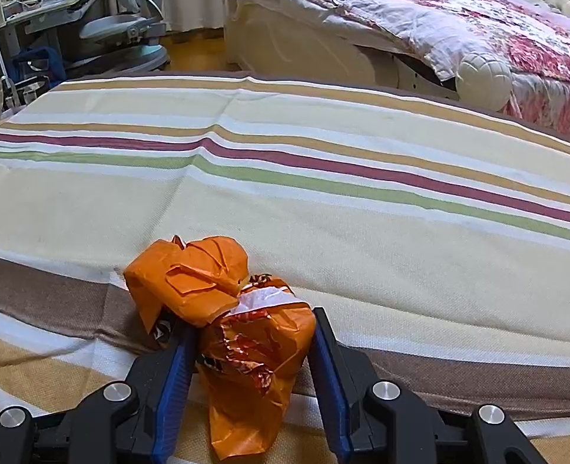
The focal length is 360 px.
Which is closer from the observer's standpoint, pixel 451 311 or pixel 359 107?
pixel 451 311

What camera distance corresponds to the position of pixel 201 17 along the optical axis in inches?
90.41

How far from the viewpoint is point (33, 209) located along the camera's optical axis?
181 millimetres

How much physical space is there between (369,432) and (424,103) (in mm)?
301

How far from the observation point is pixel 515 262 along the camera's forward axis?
170mm

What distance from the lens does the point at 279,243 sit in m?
0.171

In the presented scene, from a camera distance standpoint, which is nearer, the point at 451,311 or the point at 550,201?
the point at 451,311

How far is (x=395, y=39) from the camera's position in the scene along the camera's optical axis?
578 mm

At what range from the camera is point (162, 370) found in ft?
0.268

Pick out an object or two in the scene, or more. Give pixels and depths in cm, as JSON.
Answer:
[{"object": "striped bed cover", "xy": [304, 167], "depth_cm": 21.5}, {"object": "crumpled orange plastic bag", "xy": [239, 327], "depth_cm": 10.0}, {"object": "chair", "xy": [133, 14], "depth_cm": 169.1}]

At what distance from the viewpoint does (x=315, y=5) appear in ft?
2.688

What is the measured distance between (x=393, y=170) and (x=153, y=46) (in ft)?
7.168

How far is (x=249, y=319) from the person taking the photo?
0.328 feet

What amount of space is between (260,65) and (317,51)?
680 mm

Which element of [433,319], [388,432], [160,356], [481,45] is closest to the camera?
[388,432]

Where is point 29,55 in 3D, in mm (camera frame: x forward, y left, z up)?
(1302, 1242, 890)

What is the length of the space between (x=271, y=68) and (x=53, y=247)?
145.3cm

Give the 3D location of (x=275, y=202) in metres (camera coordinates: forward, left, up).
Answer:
(0.192, 0.005, 0.016)
